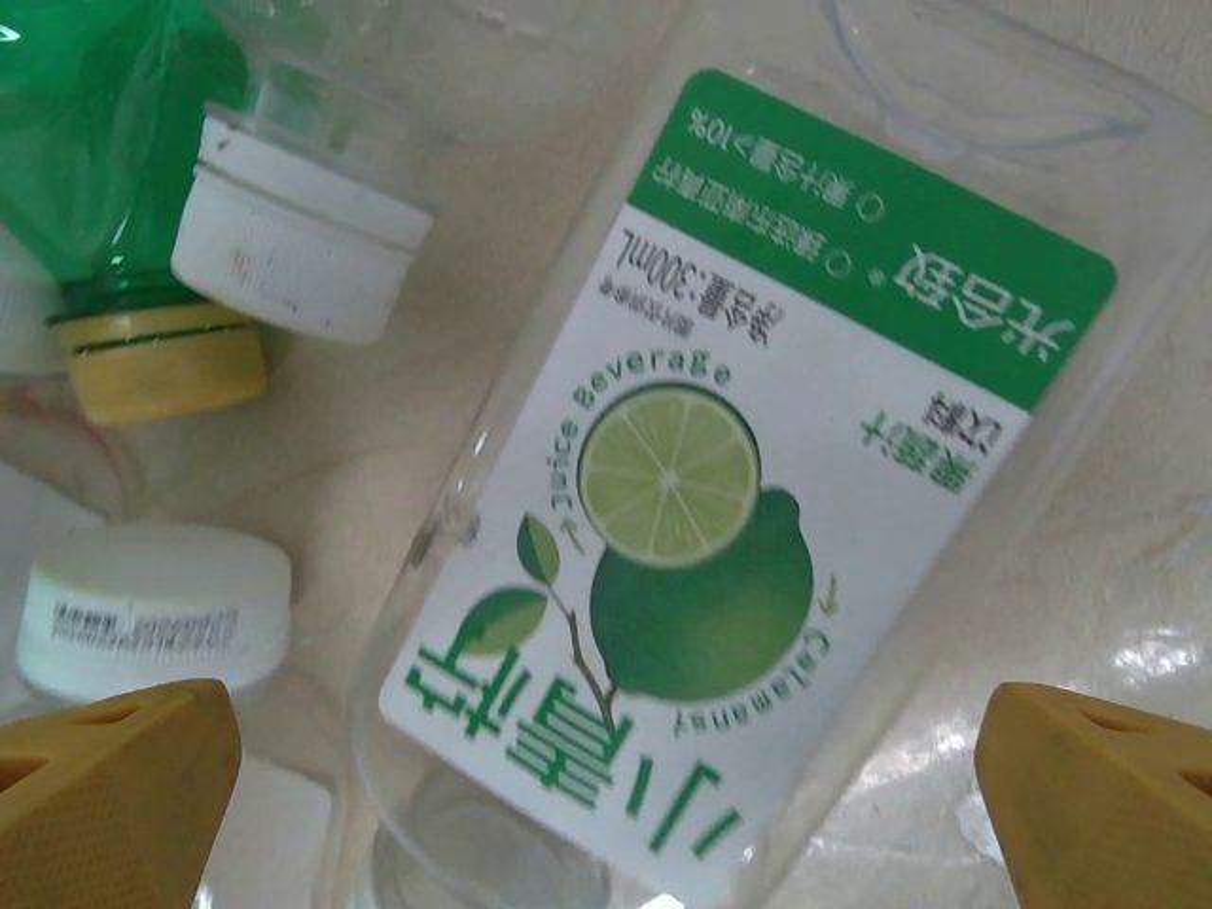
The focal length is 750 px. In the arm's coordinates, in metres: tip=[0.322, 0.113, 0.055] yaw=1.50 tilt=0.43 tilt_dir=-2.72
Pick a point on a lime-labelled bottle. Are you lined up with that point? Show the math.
Lime-labelled bottle: at (758, 472)
Going straight down, the gripper lands at: (608, 716)
Offset right in the picture ~ 0.019 m
Offset up in the picture ~ 0.031 m
Picture right, in the arm's axes = (cos(yaw), sin(yaw)) = (cos(1.50), sin(1.50)) = (0.071, 0.997)
Picture up, in the arm's axes = (-sin(yaw), cos(yaw)) = (-0.997, 0.071)
Move = offset right * picture right + offset up * picture up = 0.019 * (0.071, 0.997) + 0.031 * (-0.997, 0.071) = (-0.030, 0.021) m
Goal = tip + move = (0.322, 0.113) + (-0.030, 0.021) = (0.292, 0.134) m
Length of the move = sqrt((-0.030)**2 + 0.021**2) = 0.037 m
Lined up (within 0.02 m)? 0.037 >= 0.02, so no
